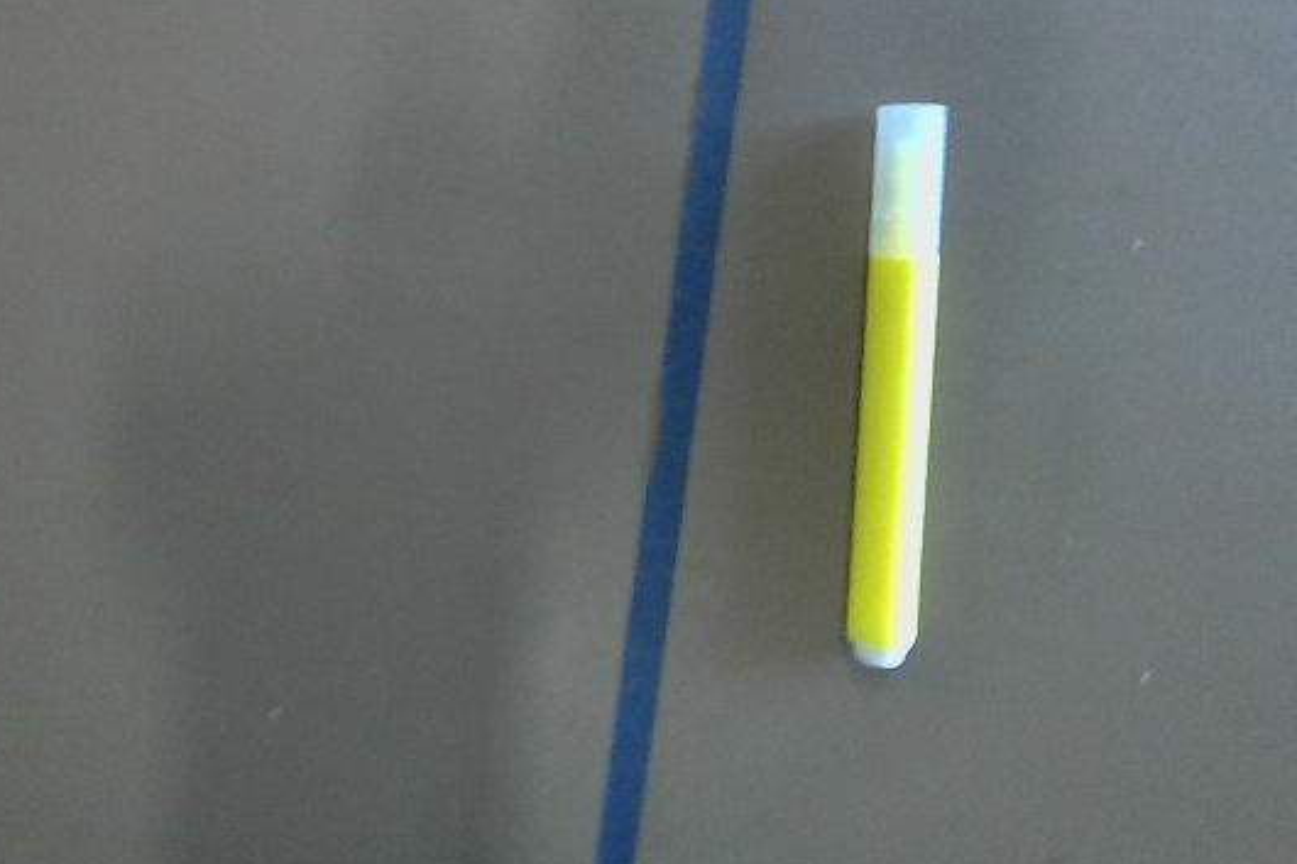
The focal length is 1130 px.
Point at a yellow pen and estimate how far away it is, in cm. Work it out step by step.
Pixel: (909, 143)
Endpoints: (880, 667), (913, 102)
Apparent size = √((913 - 880)² + (667 - 102)²) = 566 px
Real size ≈ 13.5 cm
Distance from the camera = focal length × real size / apparent size = 1130 × 13.5 / 566 = 27.0 cm
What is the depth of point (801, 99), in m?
0.28
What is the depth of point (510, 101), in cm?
28.2
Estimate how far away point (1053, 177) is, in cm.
27.1
